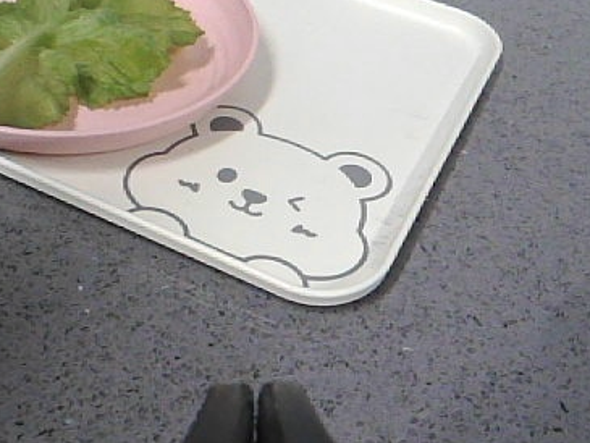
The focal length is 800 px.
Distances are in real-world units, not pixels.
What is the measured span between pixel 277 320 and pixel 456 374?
74 mm

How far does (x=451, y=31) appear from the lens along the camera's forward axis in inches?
20.28

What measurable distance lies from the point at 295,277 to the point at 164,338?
0.064 meters

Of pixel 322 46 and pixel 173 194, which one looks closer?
pixel 173 194

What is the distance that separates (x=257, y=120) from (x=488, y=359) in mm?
170

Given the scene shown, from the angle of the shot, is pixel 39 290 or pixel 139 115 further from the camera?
pixel 139 115

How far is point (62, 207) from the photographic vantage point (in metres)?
0.352

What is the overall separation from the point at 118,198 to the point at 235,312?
8.0 cm

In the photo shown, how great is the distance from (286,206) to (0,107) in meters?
0.133

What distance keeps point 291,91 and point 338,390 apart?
0.193 meters

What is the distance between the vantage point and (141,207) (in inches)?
14.09

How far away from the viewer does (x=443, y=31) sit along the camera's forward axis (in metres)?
0.516

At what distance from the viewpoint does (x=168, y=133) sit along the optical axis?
38.1cm

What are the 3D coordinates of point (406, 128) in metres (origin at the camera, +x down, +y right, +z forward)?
(-0.050, 0.060, 0.436)

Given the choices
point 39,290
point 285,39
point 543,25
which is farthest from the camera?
point 543,25

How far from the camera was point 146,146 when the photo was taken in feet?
1.272

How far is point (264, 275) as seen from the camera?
0.327 meters

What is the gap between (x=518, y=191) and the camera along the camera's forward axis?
0.417 meters

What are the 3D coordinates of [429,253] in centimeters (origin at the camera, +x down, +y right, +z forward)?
(1.4, 6.1, 37.2)

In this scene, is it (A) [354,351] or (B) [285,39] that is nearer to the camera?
(A) [354,351]

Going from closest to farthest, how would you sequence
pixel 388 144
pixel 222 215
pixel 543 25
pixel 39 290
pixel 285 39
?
pixel 39 290
pixel 222 215
pixel 388 144
pixel 285 39
pixel 543 25

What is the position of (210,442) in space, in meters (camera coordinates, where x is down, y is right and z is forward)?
(0.026, -0.010, 0.096)

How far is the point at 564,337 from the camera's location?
34.8 cm
